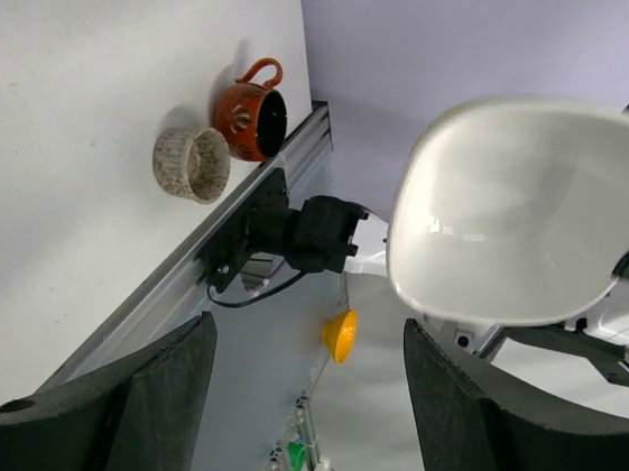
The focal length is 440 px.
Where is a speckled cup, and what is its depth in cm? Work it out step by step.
Pixel: (206, 171)
Endpoints: (154, 165), (229, 165)
Size in pixels = 229 - 154 = 75 px
Physical size ~ 7.6 cm
Depth = focal length * physical size / size in pixels = 440 * 7.6 / 75 = 44.6 cm
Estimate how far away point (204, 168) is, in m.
0.454
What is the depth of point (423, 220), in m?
0.214
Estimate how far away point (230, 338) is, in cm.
59.6
